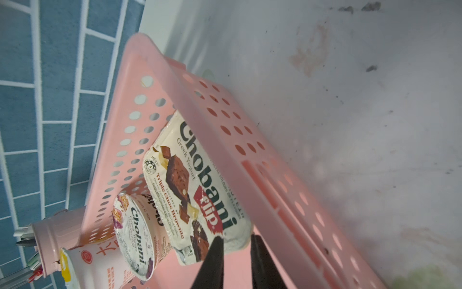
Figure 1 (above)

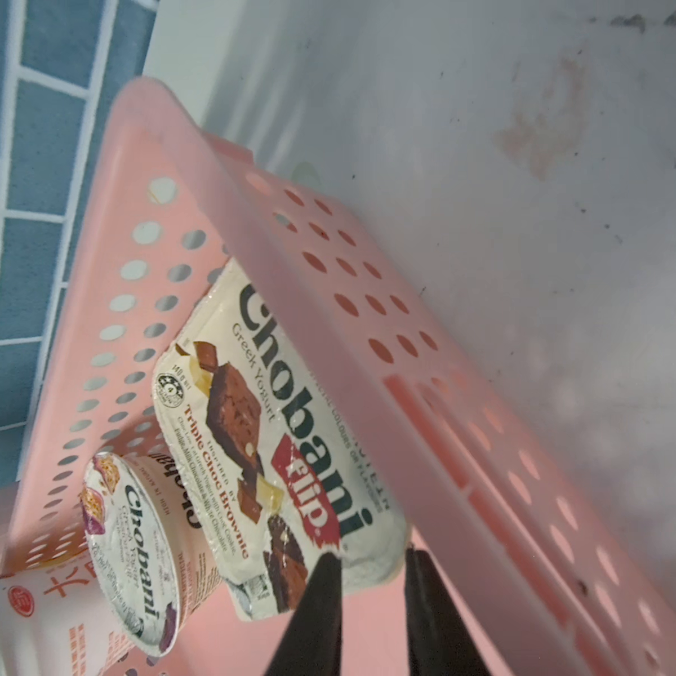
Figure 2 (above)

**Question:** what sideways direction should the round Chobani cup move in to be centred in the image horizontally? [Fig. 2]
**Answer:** right

